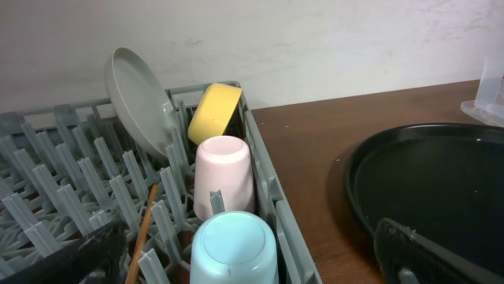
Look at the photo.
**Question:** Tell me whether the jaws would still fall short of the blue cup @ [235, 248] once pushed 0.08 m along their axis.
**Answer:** no

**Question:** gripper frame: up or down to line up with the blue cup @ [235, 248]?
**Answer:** down

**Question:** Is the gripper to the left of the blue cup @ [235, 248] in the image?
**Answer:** no

